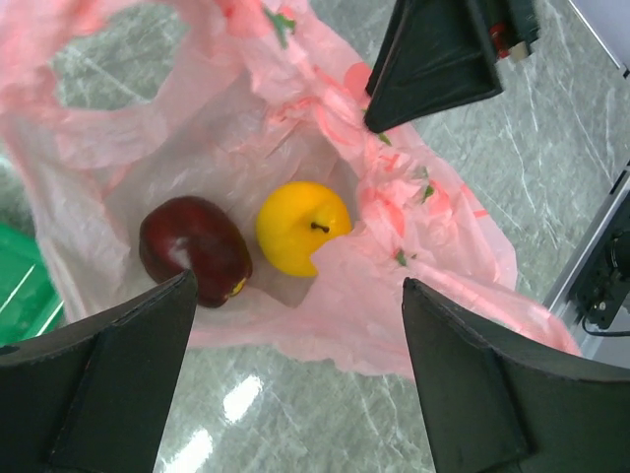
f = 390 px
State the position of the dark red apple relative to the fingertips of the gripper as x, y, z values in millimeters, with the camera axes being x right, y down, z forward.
[-77, -11, 119]
